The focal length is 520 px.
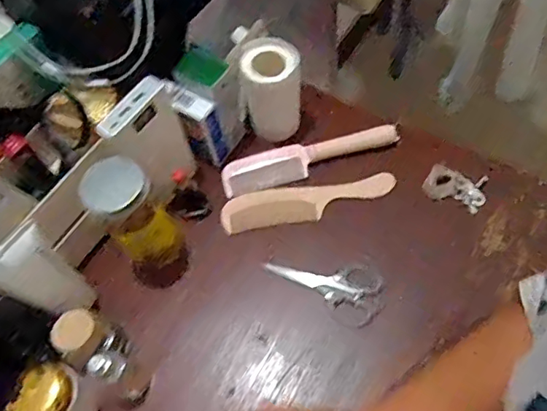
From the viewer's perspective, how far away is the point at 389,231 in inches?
23.93

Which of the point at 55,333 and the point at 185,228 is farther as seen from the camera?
the point at 185,228

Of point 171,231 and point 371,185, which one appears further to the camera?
point 371,185

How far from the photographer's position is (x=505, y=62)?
815 mm

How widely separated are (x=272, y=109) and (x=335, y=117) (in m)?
0.08

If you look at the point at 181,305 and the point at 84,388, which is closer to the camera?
the point at 84,388

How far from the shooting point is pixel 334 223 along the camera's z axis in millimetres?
615

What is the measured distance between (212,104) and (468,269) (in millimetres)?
344

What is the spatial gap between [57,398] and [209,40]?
0.39 m

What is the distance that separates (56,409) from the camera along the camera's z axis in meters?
0.49

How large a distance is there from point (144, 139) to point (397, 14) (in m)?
0.52

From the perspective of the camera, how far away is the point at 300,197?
625mm

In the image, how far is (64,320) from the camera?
517 millimetres

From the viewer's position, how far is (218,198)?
0.64 m

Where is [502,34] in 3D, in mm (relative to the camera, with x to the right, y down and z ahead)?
(358, -268, 781)

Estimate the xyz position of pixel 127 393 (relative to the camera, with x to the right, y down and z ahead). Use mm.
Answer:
(-144, 186, 537)

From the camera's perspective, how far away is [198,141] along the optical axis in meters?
0.62

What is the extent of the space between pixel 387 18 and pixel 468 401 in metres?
0.69

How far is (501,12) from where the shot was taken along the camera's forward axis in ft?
2.46

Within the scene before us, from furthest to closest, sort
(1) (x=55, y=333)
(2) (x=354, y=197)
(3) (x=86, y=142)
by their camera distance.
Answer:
1. (2) (x=354, y=197)
2. (3) (x=86, y=142)
3. (1) (x=55, y=333)

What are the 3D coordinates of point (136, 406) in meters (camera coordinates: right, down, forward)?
(-0.135, 0.199, 0.534)

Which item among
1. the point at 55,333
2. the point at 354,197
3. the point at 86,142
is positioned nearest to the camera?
the point at 55,333

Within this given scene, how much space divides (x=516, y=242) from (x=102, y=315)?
0.46 m
